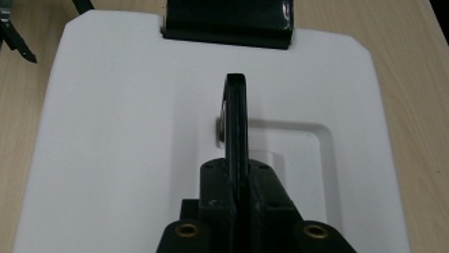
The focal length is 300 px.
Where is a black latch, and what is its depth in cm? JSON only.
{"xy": [245, 21], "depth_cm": 14.7}
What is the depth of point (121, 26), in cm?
15.7
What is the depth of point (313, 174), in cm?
14.1
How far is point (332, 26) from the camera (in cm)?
42.6
